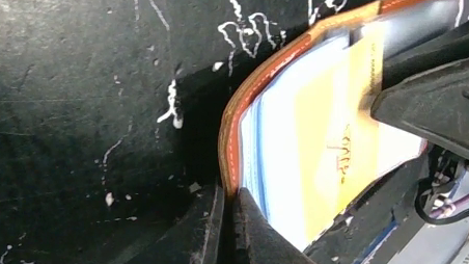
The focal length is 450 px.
Operator: how far do I still have to push forward to be even with the pale blue inner sleeves at 271,136
Robot: 11 mm.
Operator: am I lined up on the pale blue inner sleeves at 271,136 to within 10 mm
Robot: No.
